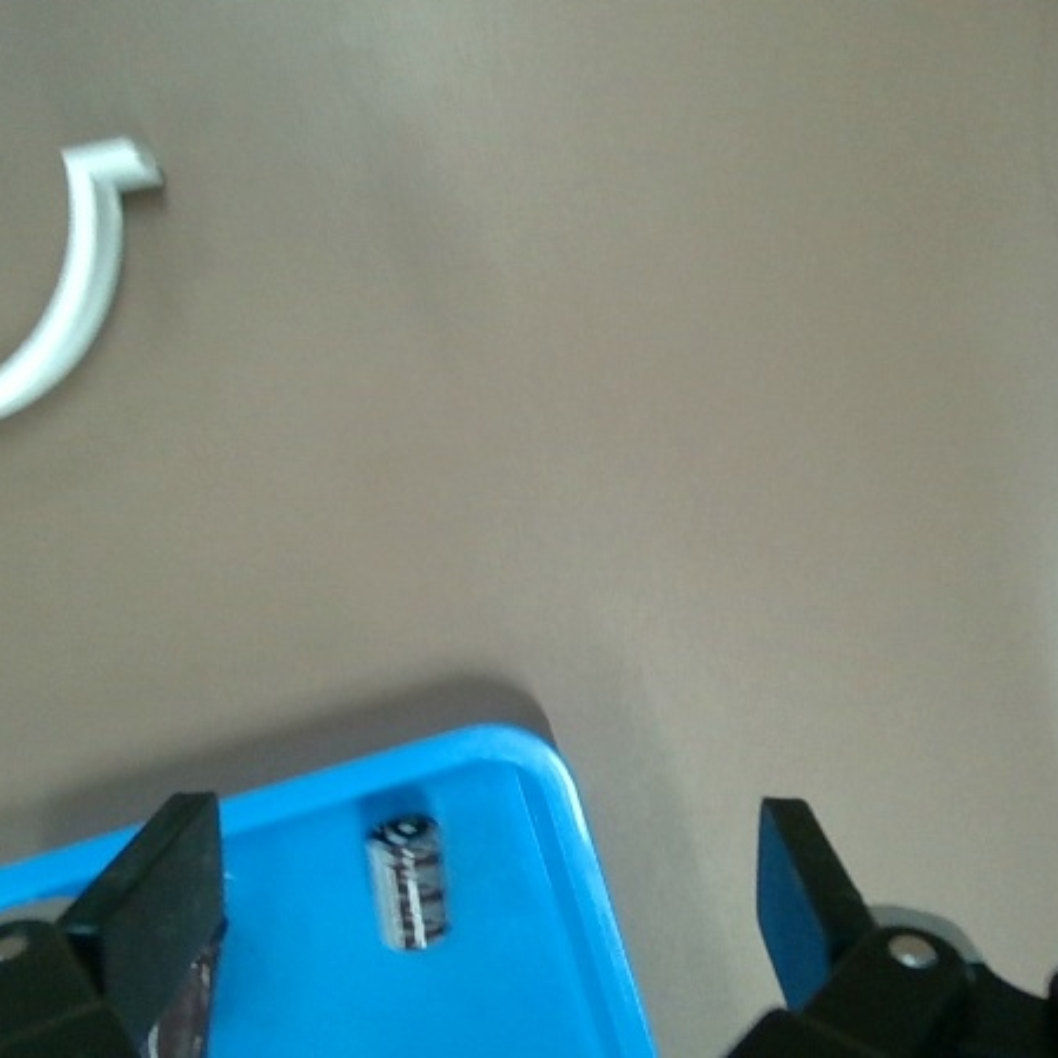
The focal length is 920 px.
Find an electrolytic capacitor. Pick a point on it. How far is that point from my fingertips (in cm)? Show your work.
Where the fingertips would meet: pixel (489, 847), depth ≈ 16.4 cm
Electrolytic capacitor: pixel (404, 880), depth ≈ 37.1 cm
Forward = object depth - fingertip depth = 37.1 - 16.4 = 20.7 cm
Right of the fingertips ≈ -4.8 cm
Down from the fingertips ≈ 9.2 cm
Straight-line distance = √(forward² + right² + down²) = √(20.7² + (-4.8)² + 9.2²) = 23.2 cm
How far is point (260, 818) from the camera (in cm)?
36.0
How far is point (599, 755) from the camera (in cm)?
40.1
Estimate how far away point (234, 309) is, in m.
0.364
